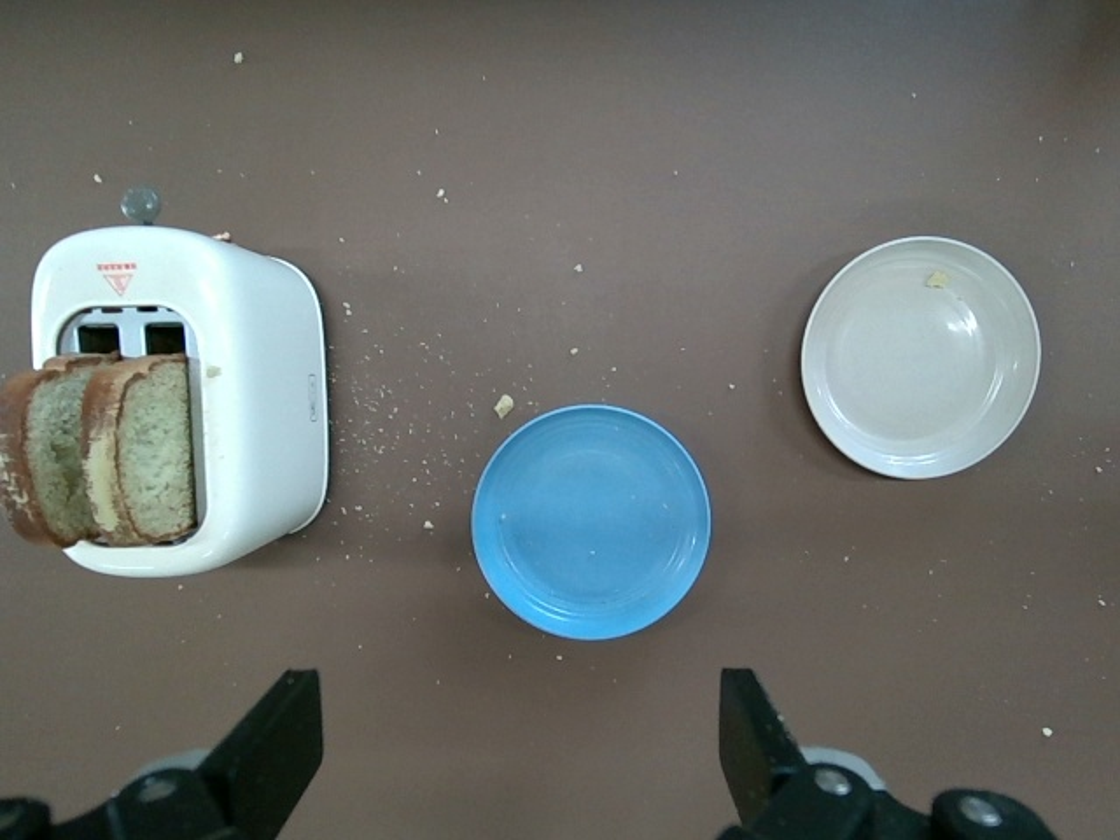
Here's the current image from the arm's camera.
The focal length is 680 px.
The real-world width of the blue plate near (592,515) is close to 19.8 centimetres.
In the real scene, the bread slice near (137,462) and the blue plate near (592,515) are separated by 33.8 centimetres, point to point.
Looking at the blue plate near (592,515) and the bread slice near (137,462), the camera sits closer to the bread slice.
